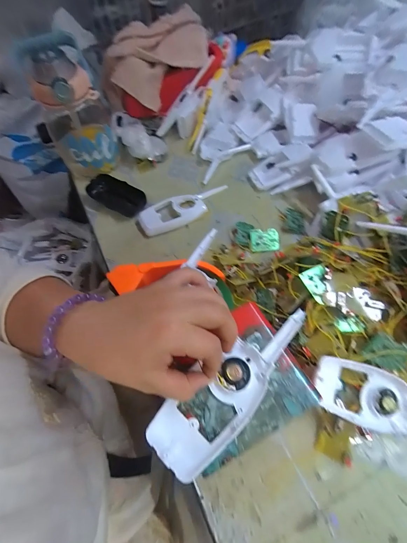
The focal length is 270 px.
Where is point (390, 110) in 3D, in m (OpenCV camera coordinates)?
(0.262, -0.226, 0.378)

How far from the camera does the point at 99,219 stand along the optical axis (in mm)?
476

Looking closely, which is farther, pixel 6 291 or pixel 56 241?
pixel 56 241

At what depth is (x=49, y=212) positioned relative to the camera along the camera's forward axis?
0.808 metres

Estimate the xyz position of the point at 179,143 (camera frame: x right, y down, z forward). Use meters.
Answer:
(-0.052, -0.272, 0.573)

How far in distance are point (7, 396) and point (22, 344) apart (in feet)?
0.262

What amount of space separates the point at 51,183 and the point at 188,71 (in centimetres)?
44.1

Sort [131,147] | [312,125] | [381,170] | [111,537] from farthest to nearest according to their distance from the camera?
[131,147] → [312,125] → [381,170] → [111,537]

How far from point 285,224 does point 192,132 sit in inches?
11.04

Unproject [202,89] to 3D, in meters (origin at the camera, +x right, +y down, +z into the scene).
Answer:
(-0.001, -0.348, 0.518)

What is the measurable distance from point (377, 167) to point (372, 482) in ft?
1.260

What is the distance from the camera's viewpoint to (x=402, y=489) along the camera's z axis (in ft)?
0.881

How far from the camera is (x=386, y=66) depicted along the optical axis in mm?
382

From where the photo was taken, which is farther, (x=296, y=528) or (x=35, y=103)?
(x=35, y=103)

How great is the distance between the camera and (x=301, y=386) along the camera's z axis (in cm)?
23.7

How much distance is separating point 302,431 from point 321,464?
3.3cm

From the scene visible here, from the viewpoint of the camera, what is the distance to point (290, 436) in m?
0.294

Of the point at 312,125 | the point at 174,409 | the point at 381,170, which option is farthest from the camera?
the point at 312,125

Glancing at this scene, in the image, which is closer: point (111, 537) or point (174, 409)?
point (174, 409)

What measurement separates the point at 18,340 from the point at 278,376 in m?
0.270

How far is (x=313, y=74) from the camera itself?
0.443 m

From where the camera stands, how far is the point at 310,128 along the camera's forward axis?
463 mm

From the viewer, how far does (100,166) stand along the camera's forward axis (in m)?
0.501
